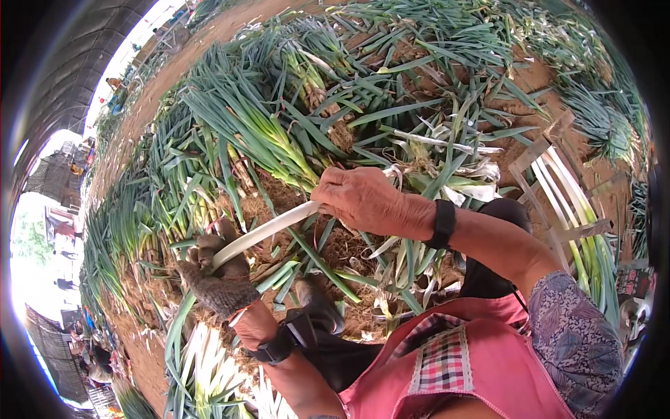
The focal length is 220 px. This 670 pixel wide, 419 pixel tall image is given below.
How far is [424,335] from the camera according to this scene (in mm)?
331

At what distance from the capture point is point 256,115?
0.700 meters

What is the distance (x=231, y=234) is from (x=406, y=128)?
0.712 m

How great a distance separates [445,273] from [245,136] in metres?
0.872

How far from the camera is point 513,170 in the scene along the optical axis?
46.8 centimetres

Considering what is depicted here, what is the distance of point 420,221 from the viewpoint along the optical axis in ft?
0.766

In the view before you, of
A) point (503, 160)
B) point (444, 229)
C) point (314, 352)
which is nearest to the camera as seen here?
point (444, 229)

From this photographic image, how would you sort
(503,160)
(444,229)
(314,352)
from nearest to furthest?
(444,229) < (314,352) < (503,160)

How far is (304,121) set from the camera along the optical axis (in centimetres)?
72.0

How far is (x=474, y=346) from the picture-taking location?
0.190m

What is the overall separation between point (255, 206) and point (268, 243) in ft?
0.504

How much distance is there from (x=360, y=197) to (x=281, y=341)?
0.211 metres

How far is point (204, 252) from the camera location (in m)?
0.249

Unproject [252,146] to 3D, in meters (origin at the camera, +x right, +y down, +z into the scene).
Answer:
(-0.325, -0.275, 0.748)

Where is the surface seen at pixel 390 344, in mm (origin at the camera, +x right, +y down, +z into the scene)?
(104, 247, 358)

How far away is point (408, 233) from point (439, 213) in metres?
0.045

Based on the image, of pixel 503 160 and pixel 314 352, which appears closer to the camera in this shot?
pixel 314 352

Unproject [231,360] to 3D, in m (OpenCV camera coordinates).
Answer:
(-0.465, 0.626, 0.708)

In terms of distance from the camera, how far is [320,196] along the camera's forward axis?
263 millimetres

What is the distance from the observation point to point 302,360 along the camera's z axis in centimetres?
25.8

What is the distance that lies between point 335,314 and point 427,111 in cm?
86.2

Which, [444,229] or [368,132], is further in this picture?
[368,132]

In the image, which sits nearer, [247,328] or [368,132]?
[247,328]
